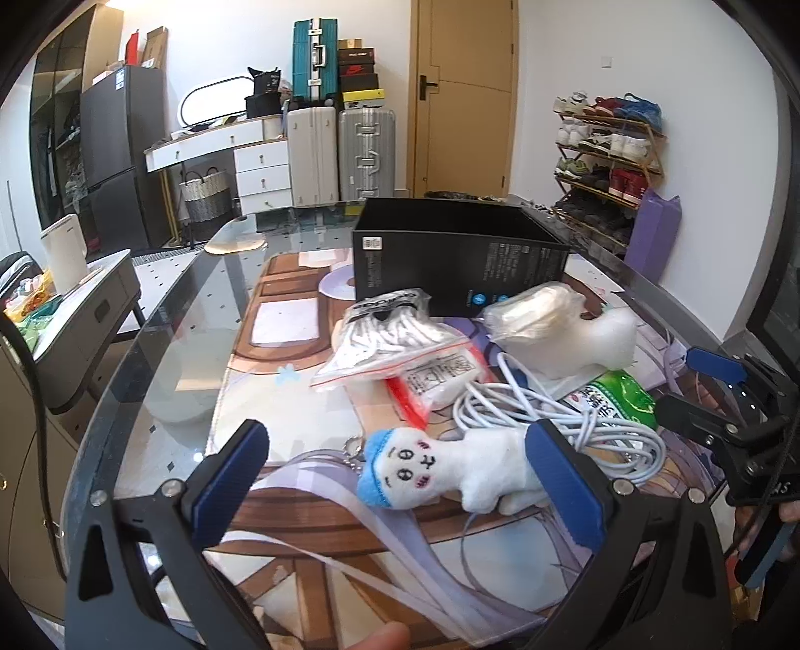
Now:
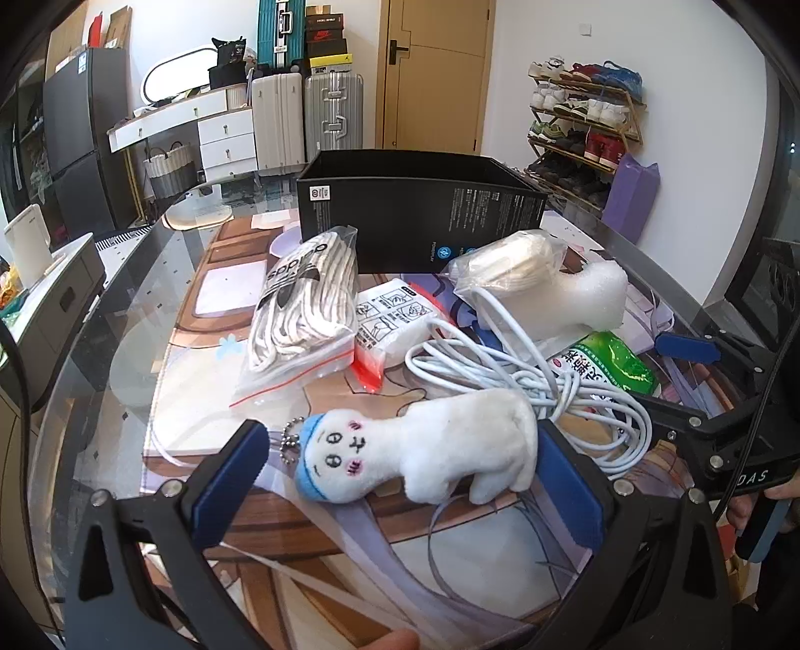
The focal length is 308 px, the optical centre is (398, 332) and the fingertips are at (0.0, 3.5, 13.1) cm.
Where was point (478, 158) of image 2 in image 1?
[510, 209]
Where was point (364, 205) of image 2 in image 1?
[412, 256]
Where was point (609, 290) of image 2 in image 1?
[620, 335]
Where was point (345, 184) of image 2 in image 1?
[396, 237]
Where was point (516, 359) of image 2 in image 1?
[541, 395]
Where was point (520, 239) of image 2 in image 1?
[545, 294]
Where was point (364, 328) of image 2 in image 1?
[417, 378]
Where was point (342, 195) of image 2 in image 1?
[393, 246]
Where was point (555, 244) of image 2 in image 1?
[574, 298]
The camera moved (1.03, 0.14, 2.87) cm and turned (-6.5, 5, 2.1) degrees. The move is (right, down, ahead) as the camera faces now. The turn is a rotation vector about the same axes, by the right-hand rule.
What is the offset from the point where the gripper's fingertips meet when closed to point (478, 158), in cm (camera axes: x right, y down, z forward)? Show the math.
Match in image 1: (510, 209)
Lens distortion: too large to triangulate
Depth by eye ≈ 26.6 cm
Right of the camera ≈ 8.0 cm
Down from the camera ≈ -17.5 cm
Offset = (right, down, depth) − fingertips = (8.0, -17.5, 26.6) − (0.0, 3.5, 13.1) = (8.0, -21.0, 13.5) cm
Would closing now pinch that exact spot? no
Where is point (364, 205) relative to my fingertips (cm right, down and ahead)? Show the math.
Match in image 1: (412, 256)
Lens distortion: too large to triangulate
Depth by eye ≈ 18.7 cm
Right of the camera ≈ -2.2 cm
Down from the camera ≈ -8.2 cm
Offset = (right, down, depth) − fingertips = (-2.2, -8.2, 18.7) − (0.0, 3.5, 13.1) = (-2.2, -11.7, 5.6) cm
Would closing now pinch that exact spot? no
